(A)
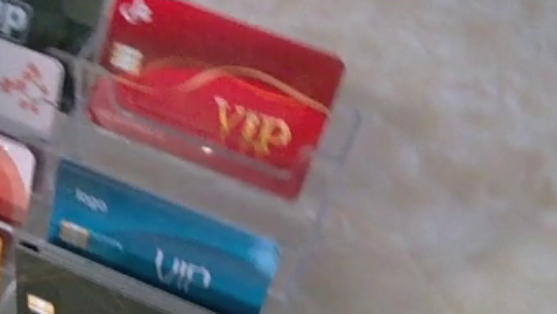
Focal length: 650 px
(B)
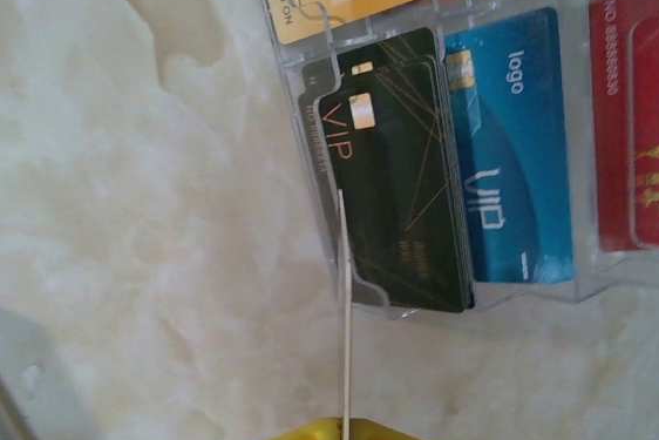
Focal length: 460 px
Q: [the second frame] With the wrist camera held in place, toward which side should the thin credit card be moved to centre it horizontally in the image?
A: Left
